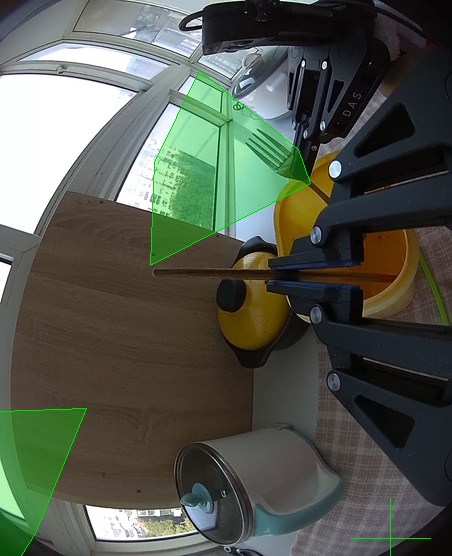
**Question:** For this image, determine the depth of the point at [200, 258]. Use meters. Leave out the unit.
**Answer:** 0.405

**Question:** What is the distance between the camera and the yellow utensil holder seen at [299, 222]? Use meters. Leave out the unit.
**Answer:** 0.222

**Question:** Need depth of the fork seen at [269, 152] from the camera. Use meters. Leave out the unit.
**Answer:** 0.167

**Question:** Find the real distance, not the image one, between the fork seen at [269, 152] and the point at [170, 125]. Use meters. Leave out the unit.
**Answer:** 0.757

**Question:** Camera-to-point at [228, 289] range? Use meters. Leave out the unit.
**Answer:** 0.289

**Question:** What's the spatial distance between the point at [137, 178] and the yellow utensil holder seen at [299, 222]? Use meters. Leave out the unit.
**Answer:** 0.489

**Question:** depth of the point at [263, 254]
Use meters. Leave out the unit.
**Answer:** 0.308

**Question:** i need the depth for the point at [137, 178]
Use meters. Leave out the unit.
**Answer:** 0.524

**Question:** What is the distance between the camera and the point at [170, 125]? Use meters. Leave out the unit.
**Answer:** 0.686

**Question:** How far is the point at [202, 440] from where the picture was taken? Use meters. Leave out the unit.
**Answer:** 0.278

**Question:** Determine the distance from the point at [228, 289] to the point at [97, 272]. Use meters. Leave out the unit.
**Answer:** 0.205

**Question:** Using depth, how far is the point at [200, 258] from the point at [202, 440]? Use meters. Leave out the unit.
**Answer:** 0.330

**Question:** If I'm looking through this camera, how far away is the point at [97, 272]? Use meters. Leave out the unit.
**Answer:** 0.299

